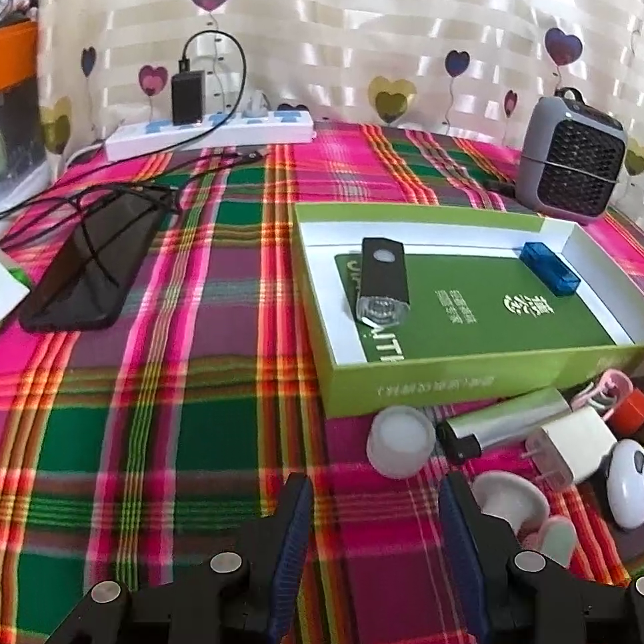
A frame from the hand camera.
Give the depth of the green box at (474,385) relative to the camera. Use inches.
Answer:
~7.6 in
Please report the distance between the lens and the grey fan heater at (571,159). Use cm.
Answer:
~33.0 cm
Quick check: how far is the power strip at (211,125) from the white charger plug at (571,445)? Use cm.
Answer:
~47.4 cm
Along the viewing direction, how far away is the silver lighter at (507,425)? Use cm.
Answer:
~18.9 cm
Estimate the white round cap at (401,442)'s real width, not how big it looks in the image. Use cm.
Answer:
~2.8 cm
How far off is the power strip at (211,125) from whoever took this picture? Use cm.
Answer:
~38.3 cm
